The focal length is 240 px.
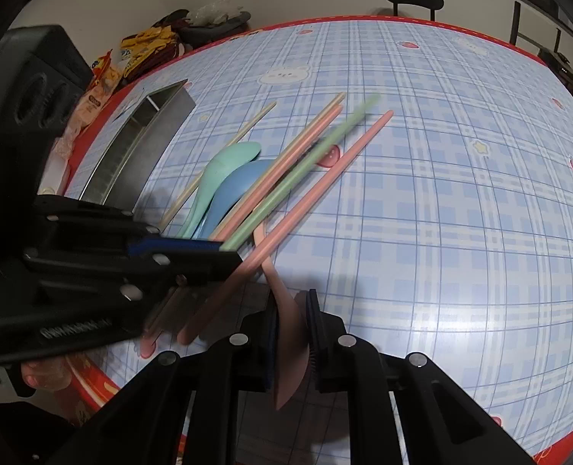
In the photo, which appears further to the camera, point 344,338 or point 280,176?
point 280,176

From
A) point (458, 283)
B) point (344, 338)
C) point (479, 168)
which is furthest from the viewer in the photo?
point (479, 168)

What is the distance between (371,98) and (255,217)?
0.518ft

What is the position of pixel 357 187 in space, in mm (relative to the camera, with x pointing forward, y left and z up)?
(152, -48, 31)

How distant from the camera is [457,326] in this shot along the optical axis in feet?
0.325

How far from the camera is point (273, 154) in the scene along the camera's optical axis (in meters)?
0.184

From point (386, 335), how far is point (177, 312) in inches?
5.53

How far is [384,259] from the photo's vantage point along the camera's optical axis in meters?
0.128

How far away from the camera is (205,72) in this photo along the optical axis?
1.035 ft

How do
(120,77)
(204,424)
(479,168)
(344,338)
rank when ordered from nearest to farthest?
(204,424) → (344,338) → (479,168) → (120,77)

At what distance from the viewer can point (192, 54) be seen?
1.335 ft

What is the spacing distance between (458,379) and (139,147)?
0.328 meters

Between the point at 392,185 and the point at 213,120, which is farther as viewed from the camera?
the point at 213,120

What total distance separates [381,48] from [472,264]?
288 mm

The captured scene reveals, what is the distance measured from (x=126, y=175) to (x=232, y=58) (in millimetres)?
275

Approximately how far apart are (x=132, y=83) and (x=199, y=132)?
61.3 centimetres

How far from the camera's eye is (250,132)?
0.673 feet

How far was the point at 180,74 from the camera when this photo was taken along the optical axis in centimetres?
35.8

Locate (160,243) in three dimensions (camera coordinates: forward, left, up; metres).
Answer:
(0.106, 0.063, -0.005)

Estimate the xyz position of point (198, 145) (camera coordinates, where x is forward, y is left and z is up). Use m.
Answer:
(0.221, 0.092, 0.091)

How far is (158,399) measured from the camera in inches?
1.85

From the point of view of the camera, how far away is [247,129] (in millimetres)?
205

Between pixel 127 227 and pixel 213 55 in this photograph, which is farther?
pixel 213 55
